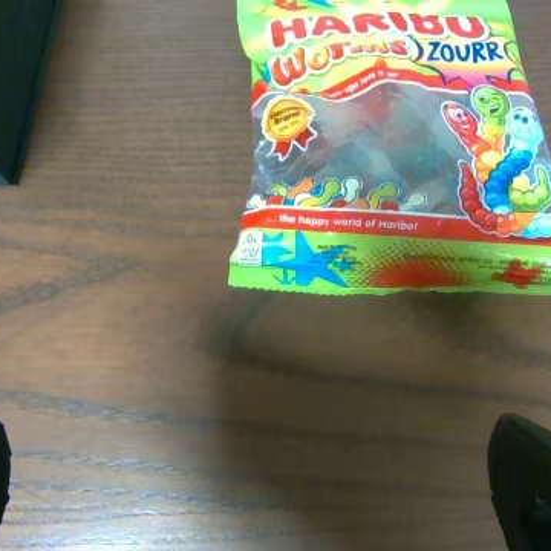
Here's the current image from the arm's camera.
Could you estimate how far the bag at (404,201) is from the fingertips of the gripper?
0.136 meters.

